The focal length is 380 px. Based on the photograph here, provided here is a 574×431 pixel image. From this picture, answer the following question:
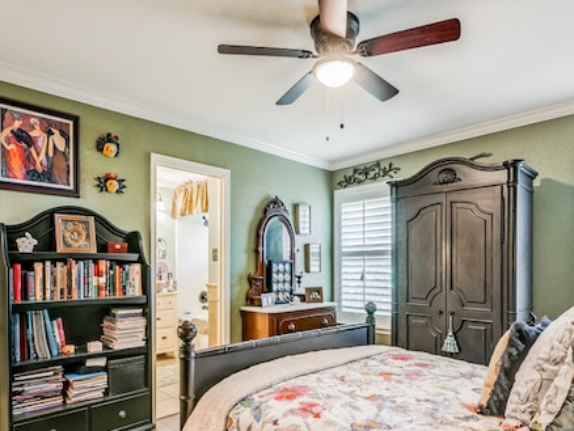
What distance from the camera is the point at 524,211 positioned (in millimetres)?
2946

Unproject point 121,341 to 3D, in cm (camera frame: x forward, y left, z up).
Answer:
(267, 118, -91)

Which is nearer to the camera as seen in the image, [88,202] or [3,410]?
[3,410]

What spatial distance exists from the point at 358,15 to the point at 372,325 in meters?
1.89

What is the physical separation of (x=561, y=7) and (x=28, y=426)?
12.1ft

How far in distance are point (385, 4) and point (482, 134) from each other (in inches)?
80.6

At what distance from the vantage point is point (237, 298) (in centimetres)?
369

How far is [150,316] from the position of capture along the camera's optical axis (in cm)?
283

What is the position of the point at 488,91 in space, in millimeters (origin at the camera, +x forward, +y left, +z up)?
(2847, -1452, 878)

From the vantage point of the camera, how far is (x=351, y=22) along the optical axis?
6.53 ft

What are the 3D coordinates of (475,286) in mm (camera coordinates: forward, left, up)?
(2905, -1461, -560)

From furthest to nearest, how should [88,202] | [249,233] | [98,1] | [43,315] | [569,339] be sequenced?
[249,233]
[88,202]
[43,315]
[98,1]
[569,339]

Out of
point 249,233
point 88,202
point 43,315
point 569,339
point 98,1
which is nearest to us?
point 569,339

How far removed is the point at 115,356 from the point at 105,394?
258 mm

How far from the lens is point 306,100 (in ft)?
9.97

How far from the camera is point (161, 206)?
6.17 metres

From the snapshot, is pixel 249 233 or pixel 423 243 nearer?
pixel 423 243

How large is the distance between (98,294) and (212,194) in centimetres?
153

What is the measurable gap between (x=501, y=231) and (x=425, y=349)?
3.74 ft

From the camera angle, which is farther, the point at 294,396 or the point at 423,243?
the point at 423,243

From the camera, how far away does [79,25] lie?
2.16 meters

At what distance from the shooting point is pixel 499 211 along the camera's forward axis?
2839 millimetres

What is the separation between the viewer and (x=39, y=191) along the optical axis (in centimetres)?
266
